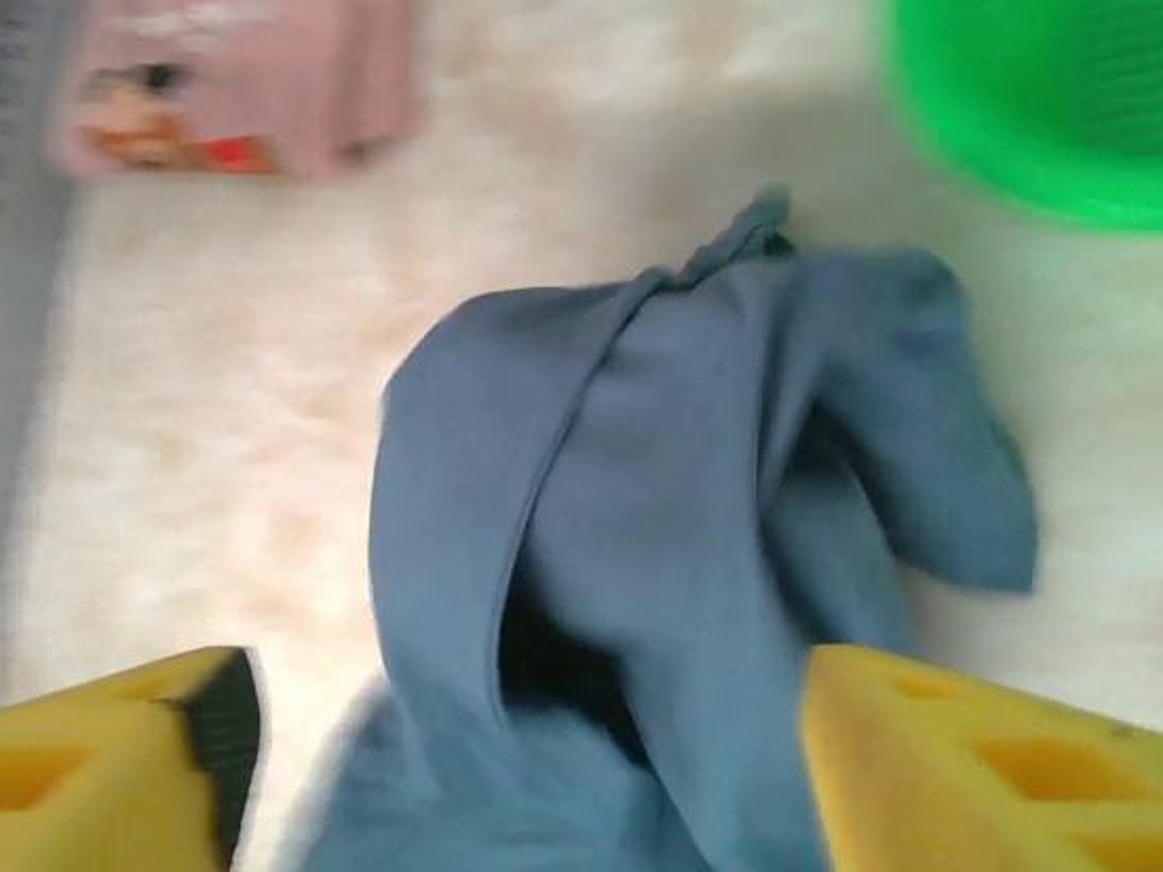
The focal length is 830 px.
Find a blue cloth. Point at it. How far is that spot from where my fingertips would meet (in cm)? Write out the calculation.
Where the fingertips would meet: pixel (531, 688), depth: about 9.3 cm
Blue cloth: pixel (697, 554), depth: about 20.3 cm
Ahead = object depth - fingertip depth = 20.3 - 9.3 = 11.0 cm
Right of the fingertips: about 4.1 cm
Down from the fingertips: about 0.9 cm
Straight-line distance = sqrt(ahead^2 + right^2 + down^2) = sqrt(11.0^2 + 4.1^2 + 0.9^2) = 11.8 cm
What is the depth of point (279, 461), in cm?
46.5
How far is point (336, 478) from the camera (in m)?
0.438
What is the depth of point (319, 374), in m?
0.455
